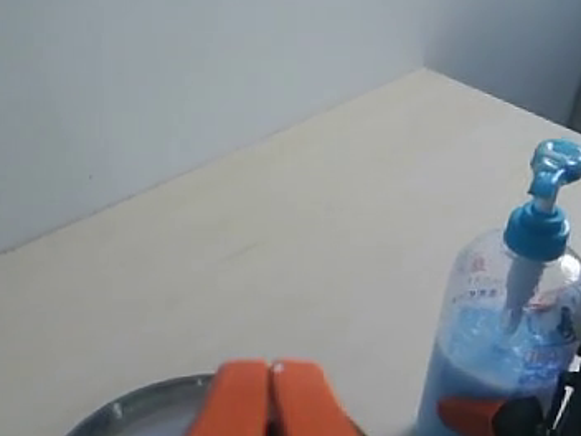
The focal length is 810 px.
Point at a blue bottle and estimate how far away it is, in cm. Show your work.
Position in the image: (507, 342)
Endpoints: (444, 299), (571, 329)
Apparent size = √((571 - 444)² + (329 - 299)²) = 130 px
Physical size ≈ 8.2 cm
Distance from the camera = focal length · physical size / apparent size = 810 · 8.2 / 130 = 51.1 cm
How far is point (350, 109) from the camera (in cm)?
101.8
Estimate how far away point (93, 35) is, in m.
0.72
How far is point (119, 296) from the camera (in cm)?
72.2
